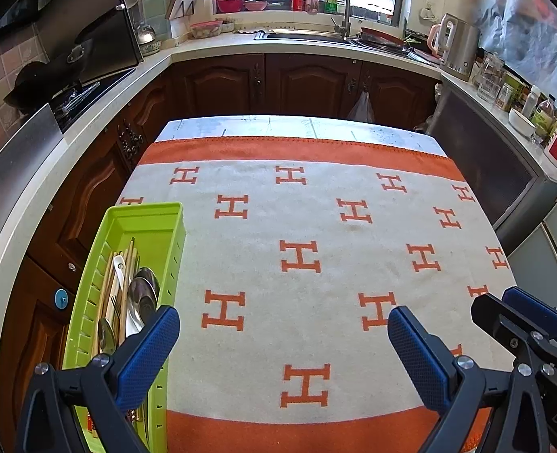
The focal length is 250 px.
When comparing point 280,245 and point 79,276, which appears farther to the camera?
point 79,276

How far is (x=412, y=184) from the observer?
39.2 centimetres

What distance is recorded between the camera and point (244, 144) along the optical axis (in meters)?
0.444

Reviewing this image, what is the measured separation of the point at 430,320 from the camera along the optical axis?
244mm

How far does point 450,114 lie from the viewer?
0.744 meters

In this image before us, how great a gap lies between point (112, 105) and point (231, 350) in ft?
1.849

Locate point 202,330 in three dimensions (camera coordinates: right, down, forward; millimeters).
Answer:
(-81, 109, 239)

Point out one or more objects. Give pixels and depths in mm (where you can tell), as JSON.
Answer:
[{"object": "sink", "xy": [306, 37]}, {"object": "kettle", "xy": [458, 51]}, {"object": "lime green utensil tray", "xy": [149, 217], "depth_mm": 297}, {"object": "stove", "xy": [76, 93]}]

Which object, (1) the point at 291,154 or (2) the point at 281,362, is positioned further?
(1) the point at 291,154

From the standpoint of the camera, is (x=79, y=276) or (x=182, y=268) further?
(x=79, y=276)

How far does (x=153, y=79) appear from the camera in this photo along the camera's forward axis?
62.9 cm

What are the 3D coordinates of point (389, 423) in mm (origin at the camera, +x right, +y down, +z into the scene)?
(113, 198, 174)

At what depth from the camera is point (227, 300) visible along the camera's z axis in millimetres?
262

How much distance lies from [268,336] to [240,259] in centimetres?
9.9

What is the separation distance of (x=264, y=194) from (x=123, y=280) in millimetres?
226

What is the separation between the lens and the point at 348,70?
788 millimetres

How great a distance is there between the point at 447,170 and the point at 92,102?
84.2 centimetres

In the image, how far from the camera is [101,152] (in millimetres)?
439
